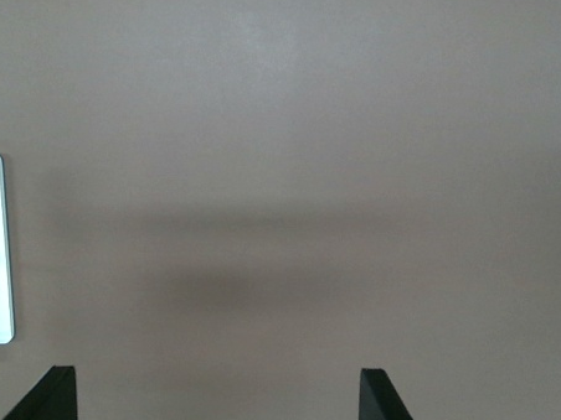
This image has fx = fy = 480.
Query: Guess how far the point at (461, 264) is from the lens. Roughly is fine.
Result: Approximately 599 mm.
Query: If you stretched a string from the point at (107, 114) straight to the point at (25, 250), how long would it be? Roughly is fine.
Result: The distance is about 196 mm.
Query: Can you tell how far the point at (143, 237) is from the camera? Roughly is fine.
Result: The camera is 570 mm from the point at (143, 237).
